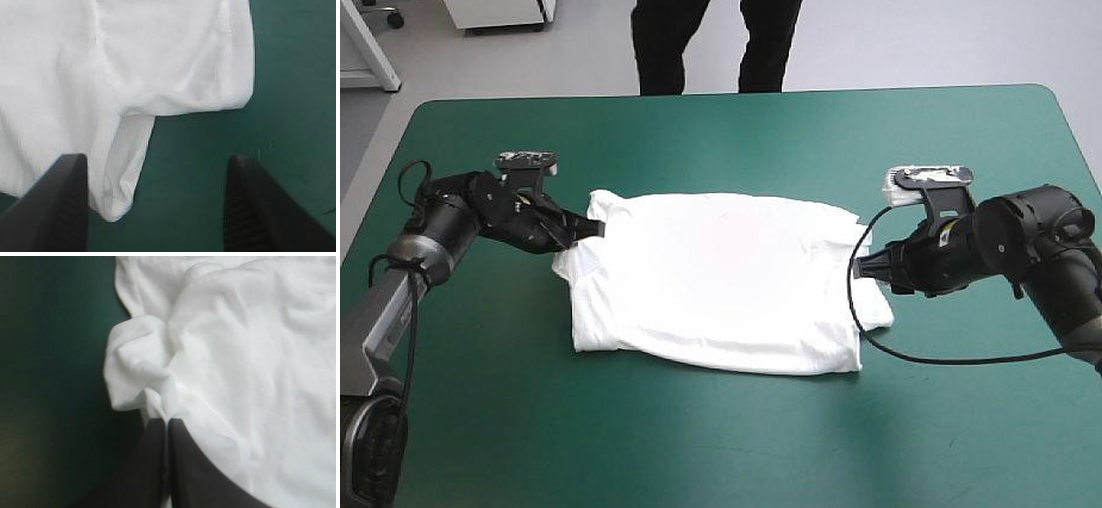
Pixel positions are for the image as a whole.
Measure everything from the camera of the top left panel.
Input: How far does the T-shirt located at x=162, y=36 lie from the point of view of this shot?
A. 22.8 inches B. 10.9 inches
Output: B. 10.9 inches
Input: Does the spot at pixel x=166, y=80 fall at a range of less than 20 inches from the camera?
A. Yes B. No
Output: A. Yes
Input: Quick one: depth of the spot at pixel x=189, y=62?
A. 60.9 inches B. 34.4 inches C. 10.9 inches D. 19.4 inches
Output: C. 10.9 inches
